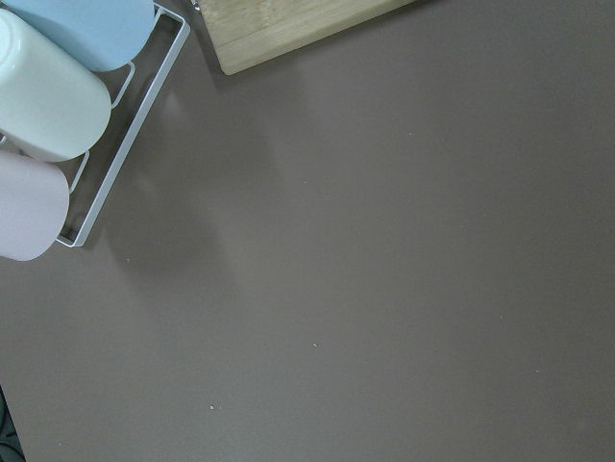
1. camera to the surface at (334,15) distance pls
37.6 cm
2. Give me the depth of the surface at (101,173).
41.2 cm
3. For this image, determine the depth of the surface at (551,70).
37.5 cm
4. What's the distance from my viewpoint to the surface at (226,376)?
40.3 cm
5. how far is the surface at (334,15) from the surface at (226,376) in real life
32.7 cm
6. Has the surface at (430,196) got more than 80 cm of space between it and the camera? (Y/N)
N
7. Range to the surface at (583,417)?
37.4 cm
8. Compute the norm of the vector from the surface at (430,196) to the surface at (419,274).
6.8 cm
